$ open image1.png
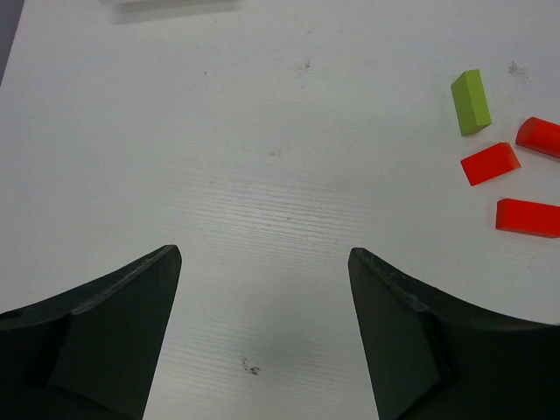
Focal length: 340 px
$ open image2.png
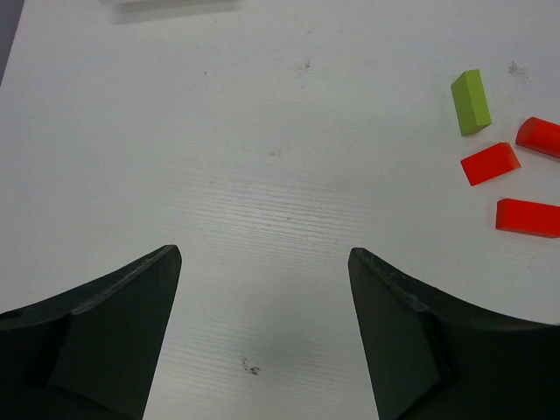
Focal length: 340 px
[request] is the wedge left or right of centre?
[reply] right
